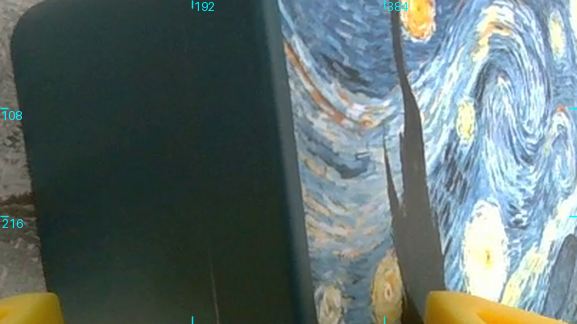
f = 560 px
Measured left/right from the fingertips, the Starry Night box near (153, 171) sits 13 mm to the left.
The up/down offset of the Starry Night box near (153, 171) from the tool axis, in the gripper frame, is 25 mm up.
